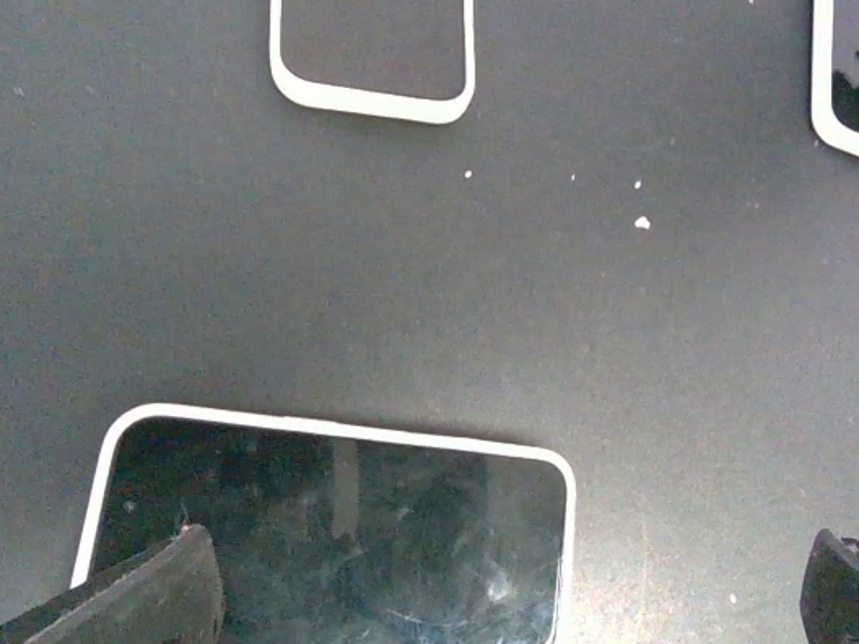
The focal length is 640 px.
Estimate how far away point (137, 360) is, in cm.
20.0
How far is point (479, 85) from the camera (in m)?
0.262
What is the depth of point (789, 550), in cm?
27.2
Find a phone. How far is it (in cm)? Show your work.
Pixel: (381, 550)
Edges: (83, 527), (568, 581)
Apparent size = √((568 - 83)² + (581 - 527)²) = 488 px
Actual size ≈ 15.2 cm
Distance = focal length × actual size / apparent size = 640 × 15.2 / 488 = 19.9 cm
